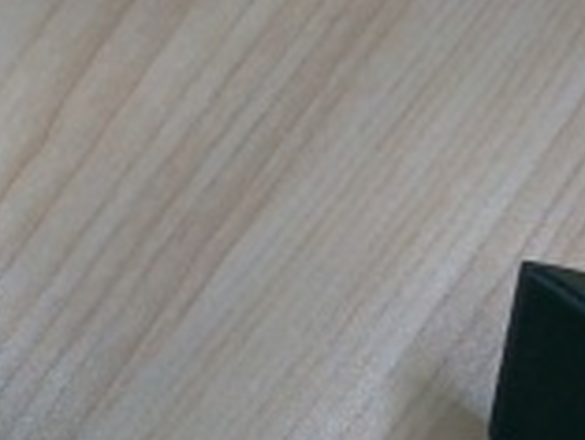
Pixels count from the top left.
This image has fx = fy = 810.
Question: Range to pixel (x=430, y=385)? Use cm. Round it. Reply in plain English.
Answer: It's about 11 cm away.

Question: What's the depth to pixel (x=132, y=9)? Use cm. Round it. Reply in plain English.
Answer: Close to 14 cm.

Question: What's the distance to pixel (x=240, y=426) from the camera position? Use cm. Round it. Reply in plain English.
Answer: It's 10 cm away.

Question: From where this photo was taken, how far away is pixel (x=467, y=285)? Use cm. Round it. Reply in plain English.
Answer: Somewhere near 12 cm.

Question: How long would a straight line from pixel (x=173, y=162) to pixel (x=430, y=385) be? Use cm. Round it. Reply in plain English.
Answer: ~5 cm

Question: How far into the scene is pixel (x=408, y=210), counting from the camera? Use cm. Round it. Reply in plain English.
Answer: About 13 cm from the camera.

